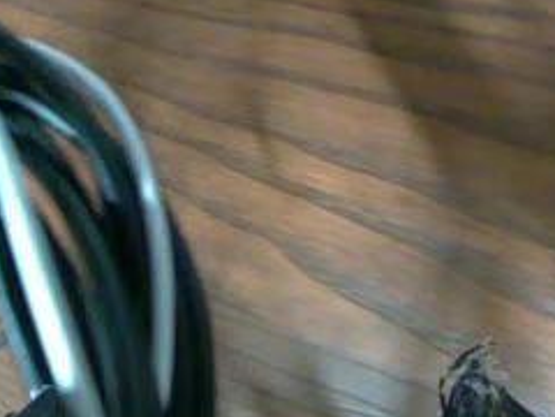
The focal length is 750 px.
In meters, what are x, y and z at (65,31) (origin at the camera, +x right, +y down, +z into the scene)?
(-0.069, -0.058, 0.242)

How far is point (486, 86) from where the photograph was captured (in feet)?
0.566

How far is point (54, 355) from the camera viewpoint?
3.25 inches

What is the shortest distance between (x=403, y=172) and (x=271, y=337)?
0.175 ft

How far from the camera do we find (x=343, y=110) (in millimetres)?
190

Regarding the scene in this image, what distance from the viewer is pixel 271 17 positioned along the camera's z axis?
20.4cm

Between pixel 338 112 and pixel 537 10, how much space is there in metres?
0.052

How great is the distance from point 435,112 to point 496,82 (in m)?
0.015

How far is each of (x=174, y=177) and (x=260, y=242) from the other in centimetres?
3.4

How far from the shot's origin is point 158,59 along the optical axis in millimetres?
221

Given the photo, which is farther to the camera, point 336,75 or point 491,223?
point 336,75

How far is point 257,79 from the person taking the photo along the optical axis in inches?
8.00

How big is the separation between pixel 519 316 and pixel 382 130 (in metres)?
0.053

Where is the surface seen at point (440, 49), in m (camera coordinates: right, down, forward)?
(0.039, -0.038, 0.179)

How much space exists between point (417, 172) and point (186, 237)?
0.068 m

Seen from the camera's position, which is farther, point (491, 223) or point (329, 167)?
point (329, 167)

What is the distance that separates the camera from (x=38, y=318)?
0.280 ft

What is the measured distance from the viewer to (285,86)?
0.199 m

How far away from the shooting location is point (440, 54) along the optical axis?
0.587ft

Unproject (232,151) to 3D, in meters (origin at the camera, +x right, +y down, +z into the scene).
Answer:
(-0.012, -0.016, 0.205)
